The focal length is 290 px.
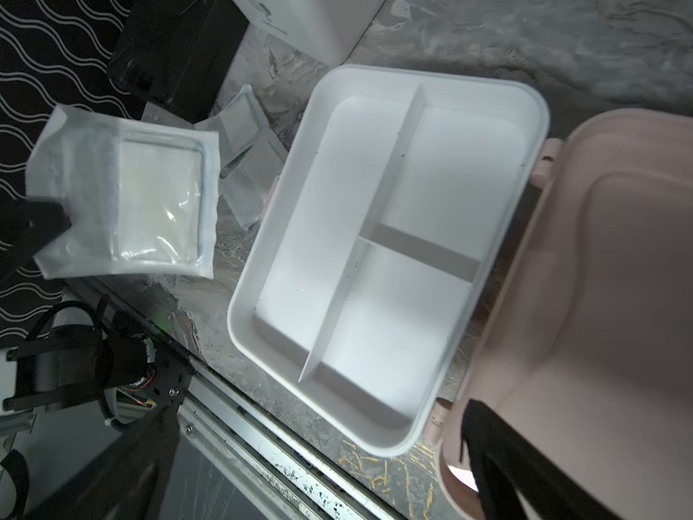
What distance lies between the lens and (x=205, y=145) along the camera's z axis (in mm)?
197

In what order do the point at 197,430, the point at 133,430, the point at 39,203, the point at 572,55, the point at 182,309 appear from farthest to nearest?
the point at 182,309
the point at 197,430
the point at 572,55
the point at 39,203
the point at 133,430

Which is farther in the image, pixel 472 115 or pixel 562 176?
pixel 472 115

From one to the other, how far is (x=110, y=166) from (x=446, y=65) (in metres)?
0.335

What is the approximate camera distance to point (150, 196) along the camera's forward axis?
0.189 meters

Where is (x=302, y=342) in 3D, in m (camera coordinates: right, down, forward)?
(-0.036, 0.059, 0.226)

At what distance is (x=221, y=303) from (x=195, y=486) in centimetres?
22.0

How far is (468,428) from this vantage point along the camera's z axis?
0.098 m

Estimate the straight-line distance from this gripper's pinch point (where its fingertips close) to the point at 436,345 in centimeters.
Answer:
11.1

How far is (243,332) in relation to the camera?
235mm

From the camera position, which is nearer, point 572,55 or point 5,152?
point 572,55

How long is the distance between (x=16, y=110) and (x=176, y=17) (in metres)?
0.296

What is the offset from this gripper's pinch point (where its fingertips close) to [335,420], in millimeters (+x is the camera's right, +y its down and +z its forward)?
(-1, 47, 92)

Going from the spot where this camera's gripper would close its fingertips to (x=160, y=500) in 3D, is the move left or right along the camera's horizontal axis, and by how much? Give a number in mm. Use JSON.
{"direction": "left", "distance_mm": 48}

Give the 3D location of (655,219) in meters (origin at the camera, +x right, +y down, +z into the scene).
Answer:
(0.165, -0.021, 0.170)

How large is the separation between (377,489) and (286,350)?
174 mm

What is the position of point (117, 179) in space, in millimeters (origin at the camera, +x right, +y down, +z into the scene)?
(-153, -50, 181)

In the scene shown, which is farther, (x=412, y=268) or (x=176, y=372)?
(x=176, y=372)

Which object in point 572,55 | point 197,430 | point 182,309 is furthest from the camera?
point 182,309

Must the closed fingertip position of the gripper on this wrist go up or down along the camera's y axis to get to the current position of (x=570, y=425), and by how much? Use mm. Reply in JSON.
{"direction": "down", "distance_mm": 36}

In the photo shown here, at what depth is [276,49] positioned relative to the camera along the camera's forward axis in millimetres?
419

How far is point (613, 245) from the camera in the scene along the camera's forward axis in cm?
17.6

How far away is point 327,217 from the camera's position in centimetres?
23.3

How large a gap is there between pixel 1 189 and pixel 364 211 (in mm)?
623

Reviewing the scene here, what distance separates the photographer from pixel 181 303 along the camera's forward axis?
0.417 m

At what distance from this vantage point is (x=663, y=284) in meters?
0.168

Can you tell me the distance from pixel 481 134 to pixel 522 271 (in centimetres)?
8.5
